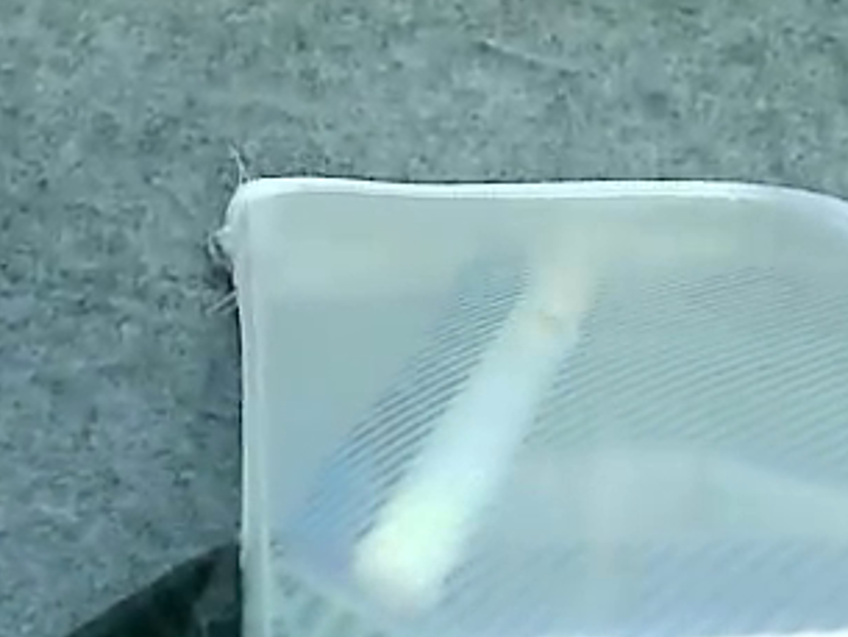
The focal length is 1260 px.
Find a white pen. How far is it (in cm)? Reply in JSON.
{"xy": [476, 443], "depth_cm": 25.3}
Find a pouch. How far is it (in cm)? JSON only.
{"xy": [727, 457], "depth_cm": 25.5}
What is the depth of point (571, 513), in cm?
24.9
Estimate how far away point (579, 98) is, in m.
0.28
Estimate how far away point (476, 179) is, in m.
0.28
